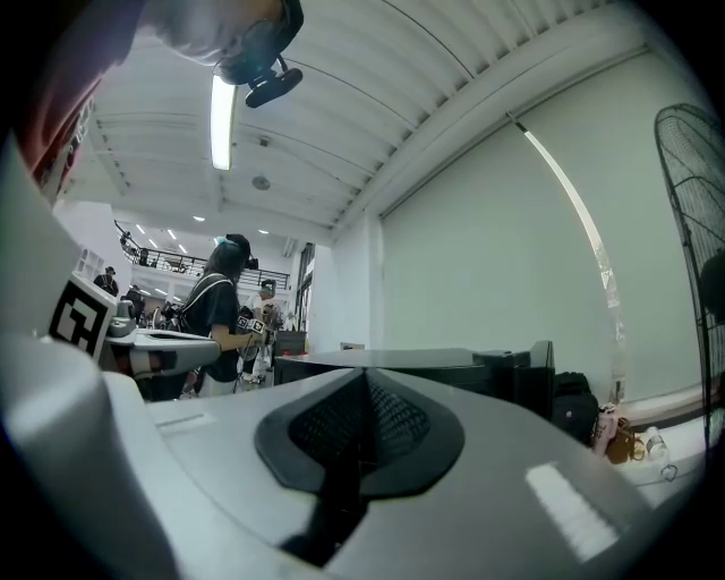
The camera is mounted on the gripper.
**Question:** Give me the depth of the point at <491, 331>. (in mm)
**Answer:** 906 mm

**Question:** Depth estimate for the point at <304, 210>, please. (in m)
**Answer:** 2.37 m

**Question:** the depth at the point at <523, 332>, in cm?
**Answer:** 74 cm

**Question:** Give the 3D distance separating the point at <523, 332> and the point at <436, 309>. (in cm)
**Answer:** 63 cm

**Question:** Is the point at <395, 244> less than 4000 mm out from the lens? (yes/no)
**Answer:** yes

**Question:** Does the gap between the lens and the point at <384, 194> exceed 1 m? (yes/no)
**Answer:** yes

